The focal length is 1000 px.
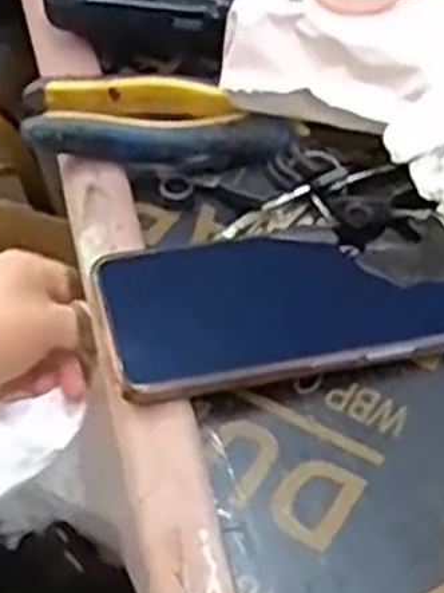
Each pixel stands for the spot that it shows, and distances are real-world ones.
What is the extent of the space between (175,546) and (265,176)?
0.192 metres

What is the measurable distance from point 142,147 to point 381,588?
0.784ft

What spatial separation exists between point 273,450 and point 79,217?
5.90 inches

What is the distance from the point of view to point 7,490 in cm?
50.3

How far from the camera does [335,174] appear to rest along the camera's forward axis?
0.468 meters

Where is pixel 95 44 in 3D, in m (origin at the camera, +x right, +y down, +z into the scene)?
(-0.069, -0.136, 0.552)

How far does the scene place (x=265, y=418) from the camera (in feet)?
1.342

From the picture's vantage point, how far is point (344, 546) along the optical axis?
370mm

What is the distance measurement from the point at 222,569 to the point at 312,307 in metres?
0.200

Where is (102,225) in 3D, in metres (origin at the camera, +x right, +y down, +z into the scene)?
(-0.056, -0.032, 0.464)

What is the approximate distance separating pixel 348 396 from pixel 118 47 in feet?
0.812

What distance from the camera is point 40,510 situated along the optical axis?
0.724 metres

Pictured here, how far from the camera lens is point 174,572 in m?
0.359

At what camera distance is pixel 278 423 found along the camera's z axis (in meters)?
0.407

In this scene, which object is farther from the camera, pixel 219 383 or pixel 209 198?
pixel 209 198

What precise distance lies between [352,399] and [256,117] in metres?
0.157

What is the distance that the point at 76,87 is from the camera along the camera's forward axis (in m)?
0.498

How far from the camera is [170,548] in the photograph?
1.192ft

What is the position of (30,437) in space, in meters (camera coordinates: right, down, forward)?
(-0.099, 0.072, 0.506)
